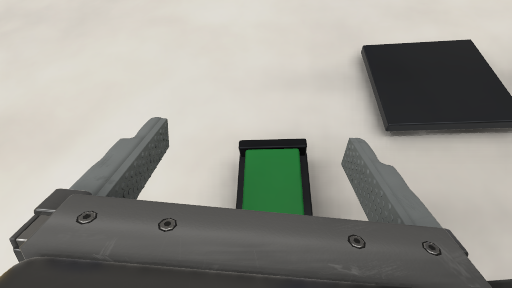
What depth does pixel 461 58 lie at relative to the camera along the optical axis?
12.03 inches

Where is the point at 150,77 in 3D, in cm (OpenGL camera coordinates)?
(-14.4, 9.1, -36.1)

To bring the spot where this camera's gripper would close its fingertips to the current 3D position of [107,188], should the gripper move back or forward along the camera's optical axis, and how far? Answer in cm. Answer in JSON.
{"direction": "back", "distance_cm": 6.6}

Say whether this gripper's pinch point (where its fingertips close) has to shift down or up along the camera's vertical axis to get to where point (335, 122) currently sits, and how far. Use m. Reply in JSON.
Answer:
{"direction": "up", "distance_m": 0.022}

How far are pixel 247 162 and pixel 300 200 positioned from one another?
51 millimetres

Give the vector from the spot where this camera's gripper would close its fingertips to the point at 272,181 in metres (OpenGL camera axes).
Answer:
(0.011, -0.030, -0.035)

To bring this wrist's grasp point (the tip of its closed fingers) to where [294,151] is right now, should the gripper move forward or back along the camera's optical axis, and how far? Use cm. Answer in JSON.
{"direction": "forward", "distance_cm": 4.8}

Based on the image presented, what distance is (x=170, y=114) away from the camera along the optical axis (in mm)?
319

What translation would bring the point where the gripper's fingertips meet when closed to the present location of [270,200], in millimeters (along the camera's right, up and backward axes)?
(9, -42, -26)

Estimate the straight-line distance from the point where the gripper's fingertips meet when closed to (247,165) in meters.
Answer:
0.05

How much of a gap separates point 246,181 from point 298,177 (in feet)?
0.13

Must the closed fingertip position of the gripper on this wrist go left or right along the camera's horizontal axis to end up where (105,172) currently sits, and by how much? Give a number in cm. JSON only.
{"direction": "left", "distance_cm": 6.1}

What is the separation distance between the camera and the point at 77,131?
0.32 m

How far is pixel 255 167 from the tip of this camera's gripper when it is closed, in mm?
47

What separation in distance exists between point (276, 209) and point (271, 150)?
50 millimetres

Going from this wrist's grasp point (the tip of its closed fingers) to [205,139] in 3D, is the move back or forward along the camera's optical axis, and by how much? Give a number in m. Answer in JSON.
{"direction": "forward", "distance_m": 0.129}

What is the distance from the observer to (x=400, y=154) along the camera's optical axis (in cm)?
26.2

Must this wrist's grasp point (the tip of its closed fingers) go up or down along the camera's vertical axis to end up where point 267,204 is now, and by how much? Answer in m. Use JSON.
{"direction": "down", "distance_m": 0.045}

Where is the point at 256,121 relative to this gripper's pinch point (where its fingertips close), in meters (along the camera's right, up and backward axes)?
(-0.001, 0.024, -0.137)

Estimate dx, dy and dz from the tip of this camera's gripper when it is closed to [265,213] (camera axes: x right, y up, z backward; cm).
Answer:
(0.2, -2.1, 8.7)
